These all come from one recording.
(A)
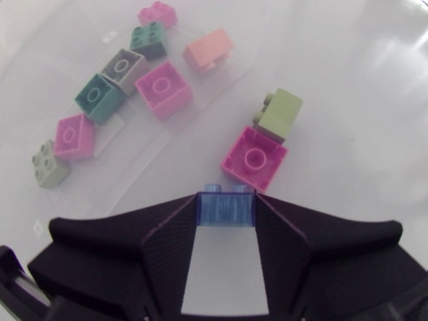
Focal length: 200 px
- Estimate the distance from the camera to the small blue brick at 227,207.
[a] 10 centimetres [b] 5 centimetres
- a
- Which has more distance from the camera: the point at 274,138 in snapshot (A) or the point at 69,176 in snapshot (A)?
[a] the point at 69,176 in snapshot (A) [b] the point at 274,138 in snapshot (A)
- a
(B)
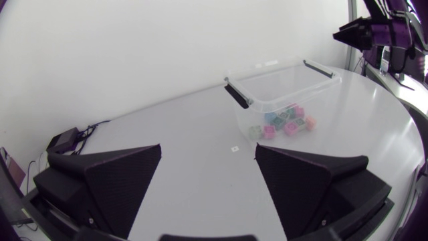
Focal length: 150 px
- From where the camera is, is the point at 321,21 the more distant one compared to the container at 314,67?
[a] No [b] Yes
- b
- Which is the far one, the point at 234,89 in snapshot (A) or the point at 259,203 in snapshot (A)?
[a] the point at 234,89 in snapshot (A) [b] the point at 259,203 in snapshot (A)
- a
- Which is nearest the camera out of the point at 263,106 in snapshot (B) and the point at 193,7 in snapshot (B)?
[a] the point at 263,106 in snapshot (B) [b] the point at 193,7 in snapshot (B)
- a
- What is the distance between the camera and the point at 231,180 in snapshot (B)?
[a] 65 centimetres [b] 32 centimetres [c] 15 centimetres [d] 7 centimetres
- b
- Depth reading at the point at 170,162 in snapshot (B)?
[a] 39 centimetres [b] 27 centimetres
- a
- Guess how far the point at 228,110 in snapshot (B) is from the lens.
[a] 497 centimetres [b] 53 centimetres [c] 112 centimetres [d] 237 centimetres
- b
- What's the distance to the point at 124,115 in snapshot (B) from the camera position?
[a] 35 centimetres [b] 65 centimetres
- b
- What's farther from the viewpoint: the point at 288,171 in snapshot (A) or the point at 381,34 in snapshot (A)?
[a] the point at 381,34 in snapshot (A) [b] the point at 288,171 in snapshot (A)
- a
